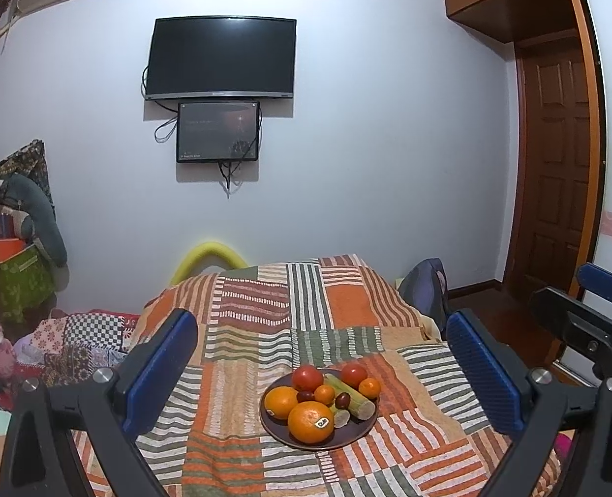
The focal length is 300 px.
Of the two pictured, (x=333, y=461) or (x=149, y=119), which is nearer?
(x=333, y=461)

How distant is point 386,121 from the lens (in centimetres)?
155.3

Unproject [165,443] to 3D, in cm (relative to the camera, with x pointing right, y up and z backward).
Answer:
(-21.9, -30.3, -35.7)

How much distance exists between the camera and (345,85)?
1.439 m

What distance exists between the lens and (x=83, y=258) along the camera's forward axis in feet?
4.340

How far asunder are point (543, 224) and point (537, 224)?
0.058 meters

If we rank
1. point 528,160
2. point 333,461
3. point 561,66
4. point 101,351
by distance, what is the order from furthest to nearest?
point 528,160 → point 561,66 → point 101,351 → point 333,461

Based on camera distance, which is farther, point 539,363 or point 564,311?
point 539,363

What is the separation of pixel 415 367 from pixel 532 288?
192.3cm

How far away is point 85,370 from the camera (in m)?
0.671

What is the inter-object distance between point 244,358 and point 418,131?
1.602m

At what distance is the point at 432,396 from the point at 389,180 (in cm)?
138.9

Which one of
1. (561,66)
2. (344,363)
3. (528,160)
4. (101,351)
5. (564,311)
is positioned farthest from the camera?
(528,160)

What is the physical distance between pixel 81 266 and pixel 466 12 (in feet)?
9.147

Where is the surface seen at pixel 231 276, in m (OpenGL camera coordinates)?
(-0.206, -0.078, -0.822)

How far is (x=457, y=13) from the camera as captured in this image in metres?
1.335

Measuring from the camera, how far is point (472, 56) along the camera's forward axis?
1564 mm

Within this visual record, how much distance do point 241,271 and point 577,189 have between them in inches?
79.68

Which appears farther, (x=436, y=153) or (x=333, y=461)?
(x=436, y=153)

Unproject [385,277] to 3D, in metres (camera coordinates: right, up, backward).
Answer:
(0.492, -0.188, -1.833)

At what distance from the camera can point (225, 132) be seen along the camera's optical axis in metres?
1.287

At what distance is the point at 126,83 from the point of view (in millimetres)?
1147

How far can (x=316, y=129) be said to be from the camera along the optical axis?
4.824 feet
